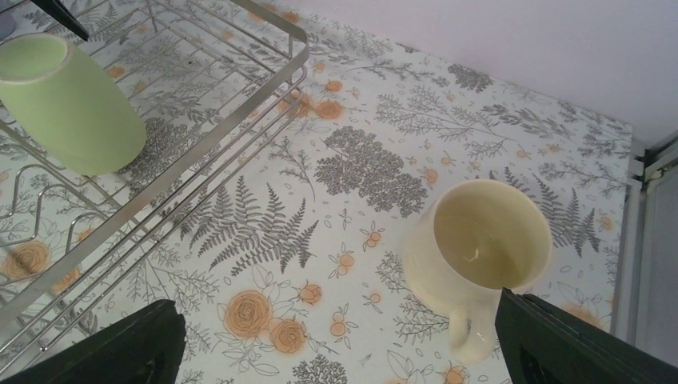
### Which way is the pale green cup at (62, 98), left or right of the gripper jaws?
left

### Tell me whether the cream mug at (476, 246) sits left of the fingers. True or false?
false

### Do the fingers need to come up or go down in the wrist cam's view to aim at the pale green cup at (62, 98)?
up

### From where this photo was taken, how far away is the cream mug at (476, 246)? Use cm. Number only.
32.6

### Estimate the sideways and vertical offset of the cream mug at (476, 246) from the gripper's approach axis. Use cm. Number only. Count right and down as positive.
[12.2, 11.2]

